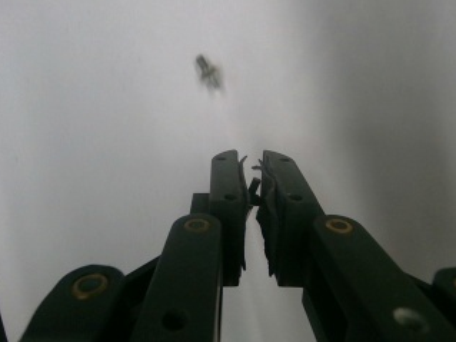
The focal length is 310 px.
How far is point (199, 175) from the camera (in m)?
0.139
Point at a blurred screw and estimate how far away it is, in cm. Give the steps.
Pixel: (209, 72)
Edges: (209, 60), (209, 89)
Apparent size = 89 - 60 = 29 px
True size: about 1.3 cm
Depth = focal length * true size / apparent size = 310 * 1.3 / 29 = 13.9 cm
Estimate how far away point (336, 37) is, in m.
0.134
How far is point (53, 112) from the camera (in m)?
0.144
